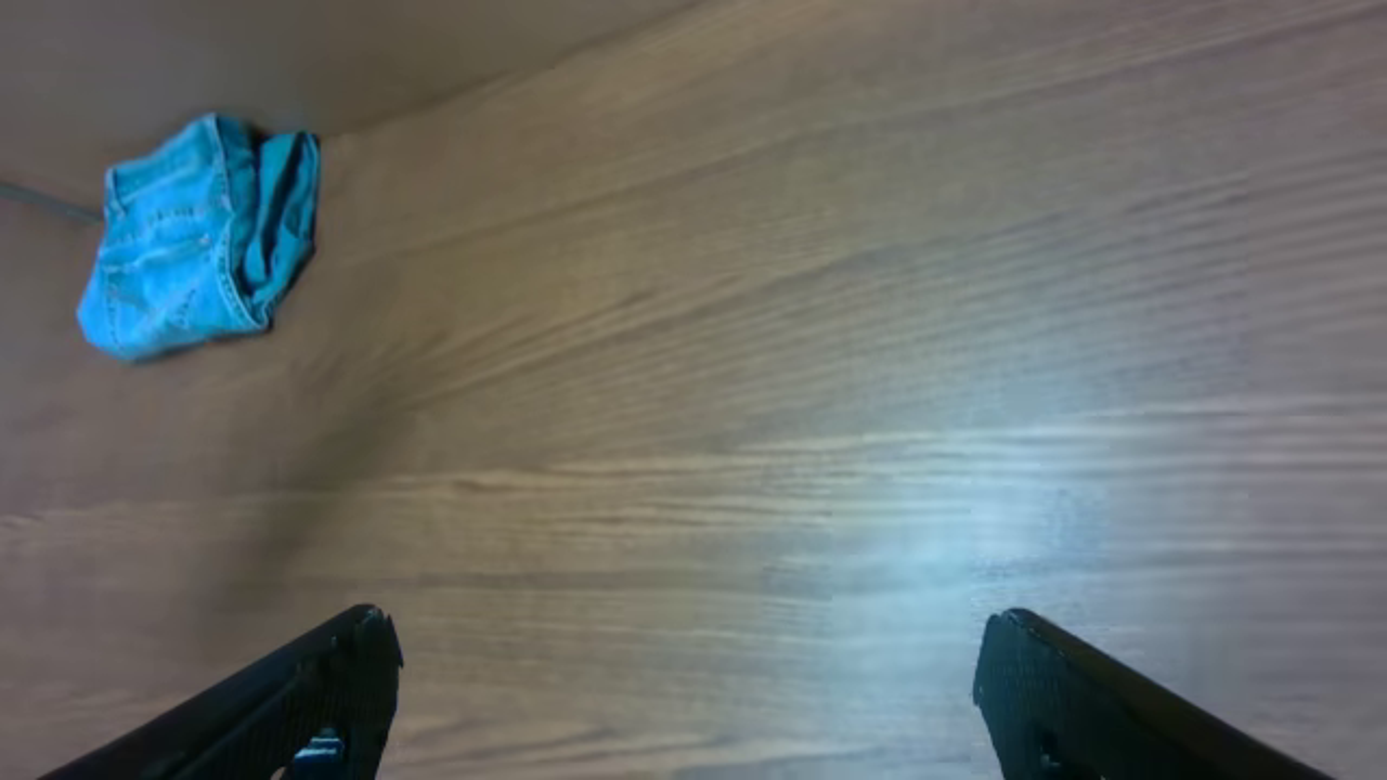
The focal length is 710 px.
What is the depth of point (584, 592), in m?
0.450
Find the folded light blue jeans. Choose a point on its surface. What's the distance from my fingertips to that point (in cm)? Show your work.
Where the fingertips would meet: pixel (685, 645), depth ≈ 9.5 cm
Folded light blue jeans: pixel (196, 239), depth ≈ 69.0 cm
Ahead = object depth − fingertip depth = 69.0 − 9.5 = 59.5 cm
Right of the fingertips ≈ -48.6 cm
Down from the fingertips ≈ -18.1 cm
Distance = √(ahead² + right² + down²) = √(59.5² + (-48.6)² + (-18.1)²) = 78.9 cm
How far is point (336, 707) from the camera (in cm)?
7.9
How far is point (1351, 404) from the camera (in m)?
0.320
